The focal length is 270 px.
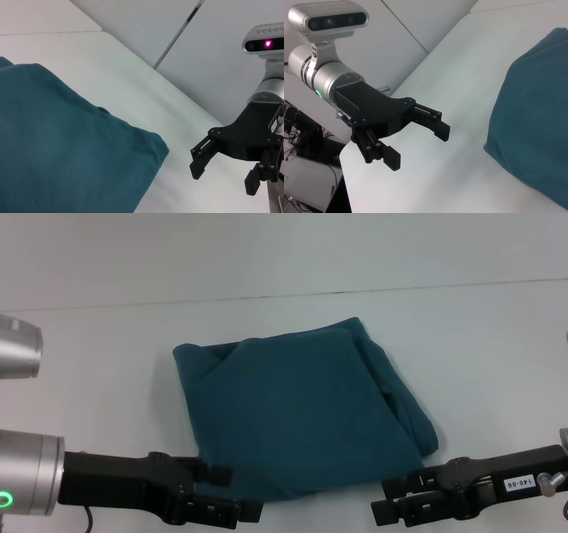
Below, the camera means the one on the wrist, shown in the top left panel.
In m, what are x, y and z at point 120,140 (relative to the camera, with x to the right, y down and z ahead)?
(-0.029, 0.050, 0.413)

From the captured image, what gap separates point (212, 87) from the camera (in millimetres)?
764

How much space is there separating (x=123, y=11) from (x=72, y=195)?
0.613 metres

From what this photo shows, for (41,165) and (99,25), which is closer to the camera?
(41,165)

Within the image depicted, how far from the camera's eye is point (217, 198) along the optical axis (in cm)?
46.3

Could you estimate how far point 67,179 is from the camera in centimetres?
31.1

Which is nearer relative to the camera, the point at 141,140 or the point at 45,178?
the point at 45,178

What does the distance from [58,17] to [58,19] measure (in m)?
0.012

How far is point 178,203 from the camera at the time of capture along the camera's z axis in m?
0.395

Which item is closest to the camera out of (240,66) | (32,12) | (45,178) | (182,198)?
(45,178)

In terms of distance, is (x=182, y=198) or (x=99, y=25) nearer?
(x=182, y=198)

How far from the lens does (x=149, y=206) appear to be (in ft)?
1.172

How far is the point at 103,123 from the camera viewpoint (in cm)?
43.3

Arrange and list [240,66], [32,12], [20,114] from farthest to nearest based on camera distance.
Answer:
[240,66] > [32,12] > [20,114]

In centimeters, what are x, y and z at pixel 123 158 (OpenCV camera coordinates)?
(-2.3, 7.2, 38.8)

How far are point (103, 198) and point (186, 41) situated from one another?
1.792ft

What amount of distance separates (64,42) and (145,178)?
0.357 meters

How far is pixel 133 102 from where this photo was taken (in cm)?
55.8

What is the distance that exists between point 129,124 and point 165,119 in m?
0.154

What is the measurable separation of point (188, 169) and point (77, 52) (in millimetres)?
332

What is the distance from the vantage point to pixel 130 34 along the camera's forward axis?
31.37 inches

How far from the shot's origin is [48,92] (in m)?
0.414

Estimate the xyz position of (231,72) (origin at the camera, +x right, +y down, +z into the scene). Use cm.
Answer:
(24.7, -9.7, 73.3)
